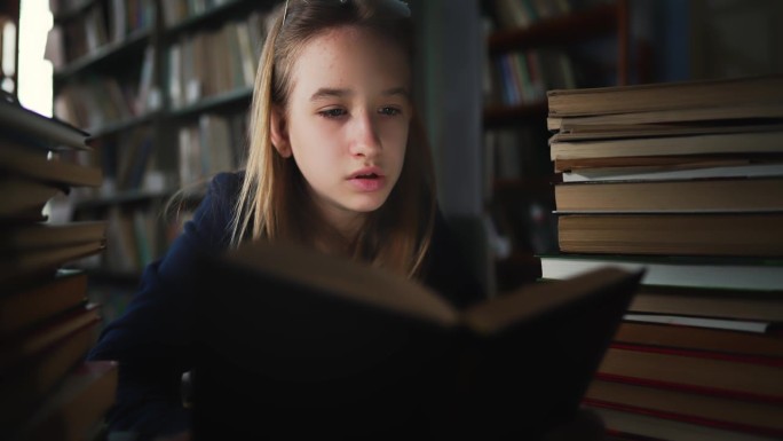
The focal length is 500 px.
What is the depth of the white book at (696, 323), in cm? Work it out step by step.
Edges: (624, 316), (767, 328)
Actual size: about 13.0 cm
Size in the image = sqrt((767 - 624)^2 + (328 - 316)^2) = 144 px
Depth = focal length * actual size / size in the image = 500 * 13.0 / 144 = 45.1 cm
